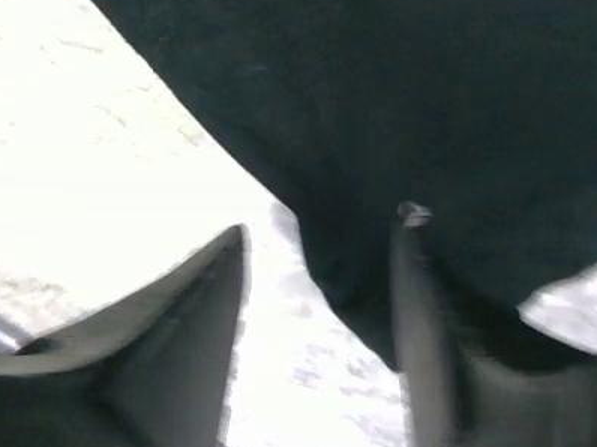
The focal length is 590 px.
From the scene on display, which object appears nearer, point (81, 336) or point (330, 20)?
point (81, 336)

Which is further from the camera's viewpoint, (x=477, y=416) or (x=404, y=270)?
(x=404, y=270)

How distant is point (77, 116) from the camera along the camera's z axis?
149 millimetres

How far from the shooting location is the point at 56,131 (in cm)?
15.3

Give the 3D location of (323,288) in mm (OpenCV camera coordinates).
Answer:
(7, 19, 174)

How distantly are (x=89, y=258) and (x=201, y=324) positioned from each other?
0.09m

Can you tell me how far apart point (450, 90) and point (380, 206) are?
1.46 inches

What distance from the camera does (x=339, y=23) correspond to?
12.4 cm

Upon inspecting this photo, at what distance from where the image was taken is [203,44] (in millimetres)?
127

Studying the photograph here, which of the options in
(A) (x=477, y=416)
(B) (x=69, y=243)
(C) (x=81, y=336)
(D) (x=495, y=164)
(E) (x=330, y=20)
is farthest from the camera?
(B) (x=69, y=243)

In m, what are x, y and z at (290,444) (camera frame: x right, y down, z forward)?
(-0.003, 0.087, 0.242)

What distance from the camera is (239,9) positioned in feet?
0.40

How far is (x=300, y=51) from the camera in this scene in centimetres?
12.8

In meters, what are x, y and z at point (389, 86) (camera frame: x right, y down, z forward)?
(0.021, -0.032, 0.134)

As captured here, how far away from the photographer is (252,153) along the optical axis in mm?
142

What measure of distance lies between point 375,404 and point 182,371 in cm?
13.7

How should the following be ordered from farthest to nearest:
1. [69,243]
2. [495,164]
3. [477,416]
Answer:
[69,243] → [495,164] → [477,416]

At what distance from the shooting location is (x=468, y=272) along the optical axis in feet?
0.55

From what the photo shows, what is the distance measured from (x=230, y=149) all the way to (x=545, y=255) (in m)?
0.09

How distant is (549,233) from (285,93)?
0.270 ft

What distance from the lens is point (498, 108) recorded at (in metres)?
0.14

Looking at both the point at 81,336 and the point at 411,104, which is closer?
the point at 81,336

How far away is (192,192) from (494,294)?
0.296 ft
